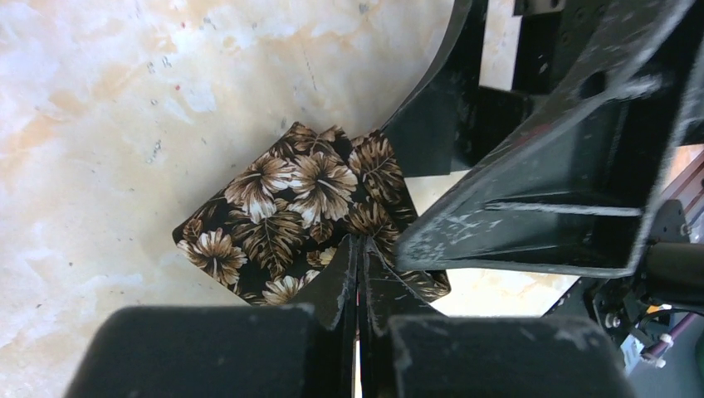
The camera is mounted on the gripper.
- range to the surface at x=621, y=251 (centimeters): 12.1
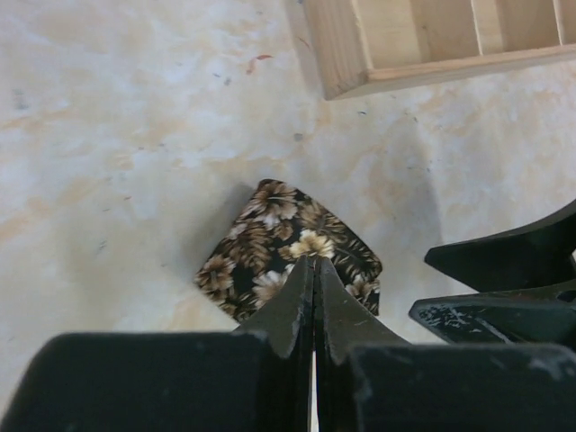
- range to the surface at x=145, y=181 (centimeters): 22.4
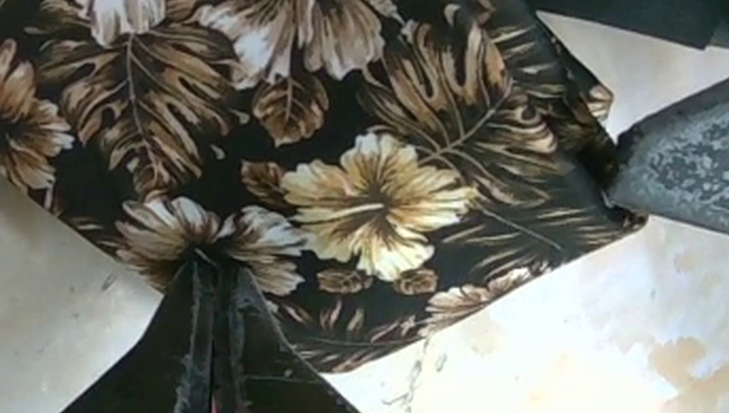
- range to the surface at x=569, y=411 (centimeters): 26.0
